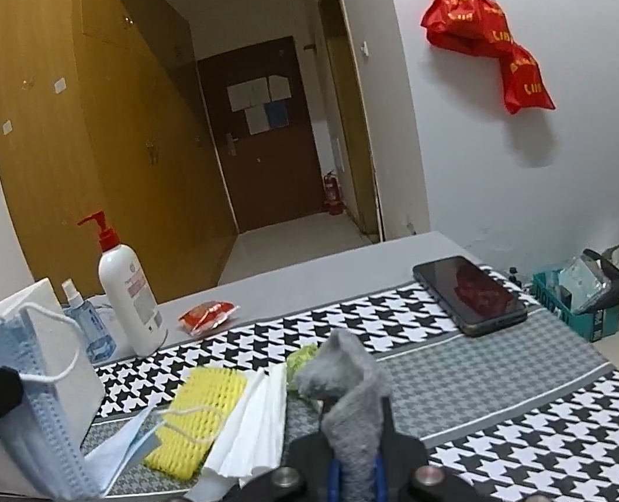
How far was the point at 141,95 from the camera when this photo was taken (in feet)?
6.169

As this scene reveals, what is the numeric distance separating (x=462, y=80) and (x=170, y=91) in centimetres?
216.9

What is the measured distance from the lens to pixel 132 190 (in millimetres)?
1636

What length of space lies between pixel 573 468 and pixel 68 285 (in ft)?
1.968

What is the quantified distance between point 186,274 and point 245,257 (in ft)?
3.430

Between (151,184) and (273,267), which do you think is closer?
(151,184)

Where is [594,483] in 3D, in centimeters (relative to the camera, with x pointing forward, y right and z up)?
(13.3, 17.6, -13.8)

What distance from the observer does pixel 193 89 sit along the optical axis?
3.175 meters

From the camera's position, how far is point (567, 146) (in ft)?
4.154

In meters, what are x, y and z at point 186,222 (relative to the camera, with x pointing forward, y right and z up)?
(2.390, -0.855, 0.221)

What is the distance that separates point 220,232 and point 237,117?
1.333 m

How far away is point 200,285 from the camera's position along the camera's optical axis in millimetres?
2353

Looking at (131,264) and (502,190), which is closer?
(131,264)

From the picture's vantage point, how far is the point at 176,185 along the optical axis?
91.89 inches

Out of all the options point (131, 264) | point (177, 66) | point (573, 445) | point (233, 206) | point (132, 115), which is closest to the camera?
point (573, 445)

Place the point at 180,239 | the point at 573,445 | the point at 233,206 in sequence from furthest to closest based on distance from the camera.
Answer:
the point at 233,206 > the point at 180,239 > the point at 573,445

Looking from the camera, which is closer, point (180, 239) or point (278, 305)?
point (278, 305)

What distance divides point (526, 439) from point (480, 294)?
0.192 metres

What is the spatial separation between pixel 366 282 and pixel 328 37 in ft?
8.603

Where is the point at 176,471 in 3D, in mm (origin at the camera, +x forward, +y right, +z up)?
(229, -112, -166)

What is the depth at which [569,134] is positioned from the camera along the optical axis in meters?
1.248

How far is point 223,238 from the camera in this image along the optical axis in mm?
3334

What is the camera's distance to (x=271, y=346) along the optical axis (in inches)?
15.17
